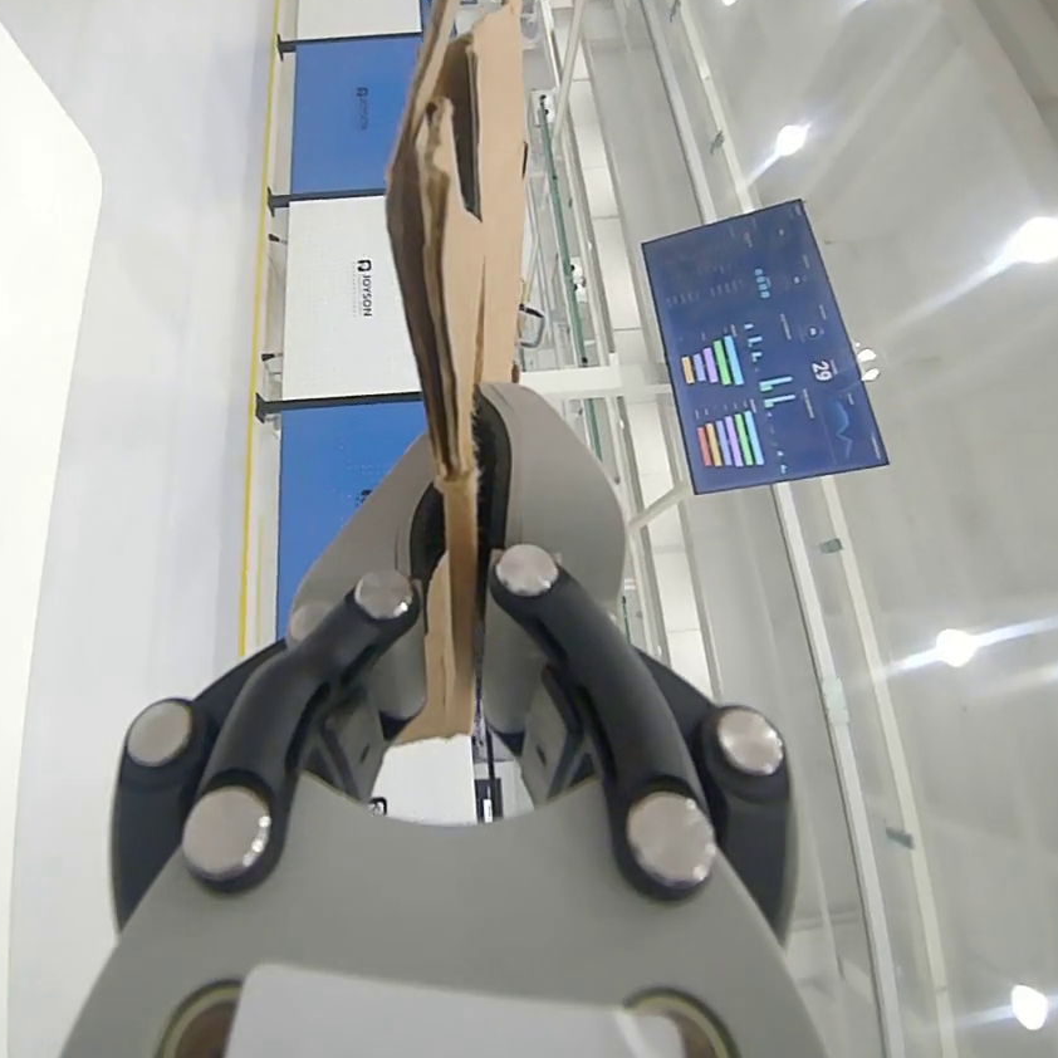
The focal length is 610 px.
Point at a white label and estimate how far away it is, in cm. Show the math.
Position in the image: (314, 1047)
Edge pixels: (230, 1041), (677, 1041)
Apparent size = 677 - 230 = 447 px
Actual size ≈ 3.6 cm
Distance from the camera = focal length * actual size / apparent size = 610 * 3.6 / 447 = 4.9 cm
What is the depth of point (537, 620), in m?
0.083
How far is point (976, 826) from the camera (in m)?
3.310
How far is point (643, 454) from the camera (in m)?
4.524
